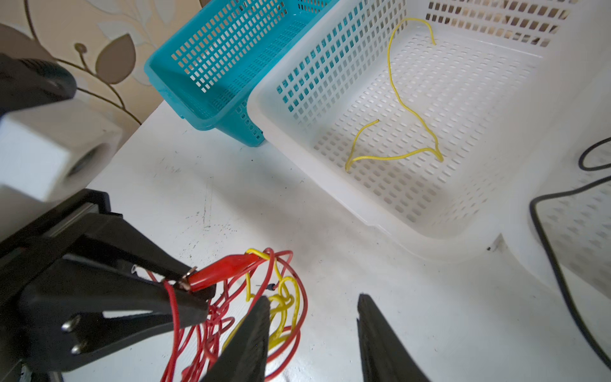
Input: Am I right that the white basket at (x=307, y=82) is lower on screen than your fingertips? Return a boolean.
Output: false
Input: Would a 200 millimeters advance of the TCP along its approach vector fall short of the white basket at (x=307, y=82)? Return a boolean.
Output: true
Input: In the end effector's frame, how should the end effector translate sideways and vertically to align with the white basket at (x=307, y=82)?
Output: 4 millimeters left; 73 millimeters up
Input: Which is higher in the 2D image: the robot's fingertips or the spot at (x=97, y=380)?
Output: the robot's fingertips
